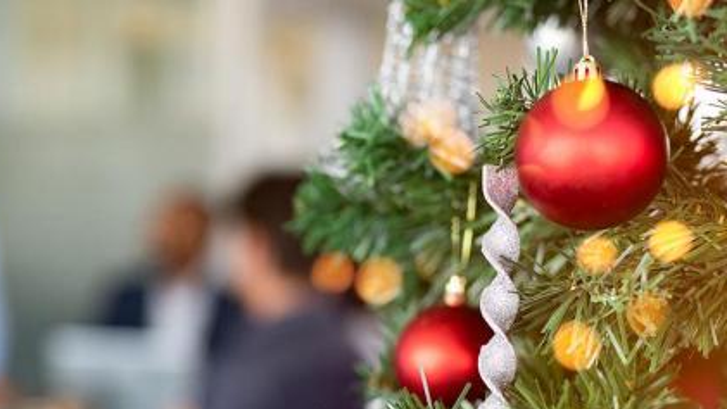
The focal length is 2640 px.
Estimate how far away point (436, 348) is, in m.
1.131
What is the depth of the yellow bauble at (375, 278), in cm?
131.3
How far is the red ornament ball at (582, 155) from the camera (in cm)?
101.8
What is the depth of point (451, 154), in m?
1.196
